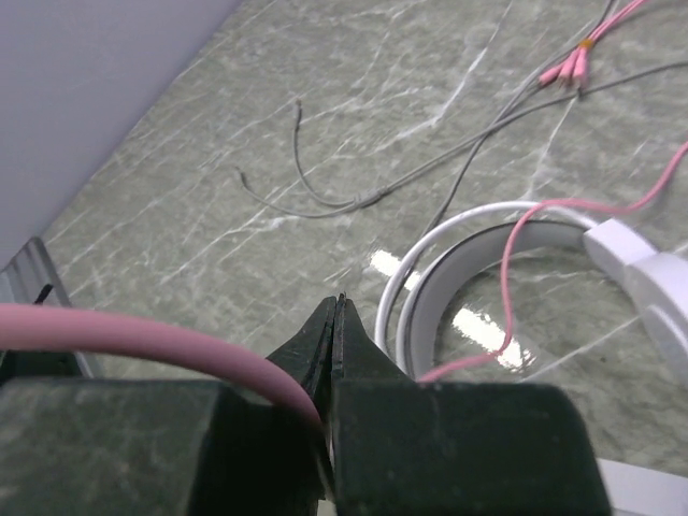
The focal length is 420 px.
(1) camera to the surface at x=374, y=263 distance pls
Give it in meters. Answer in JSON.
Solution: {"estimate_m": 0.386}
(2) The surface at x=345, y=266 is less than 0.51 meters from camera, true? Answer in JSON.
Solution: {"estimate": true}
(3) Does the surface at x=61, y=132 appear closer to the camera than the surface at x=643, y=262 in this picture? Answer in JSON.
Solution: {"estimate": false}
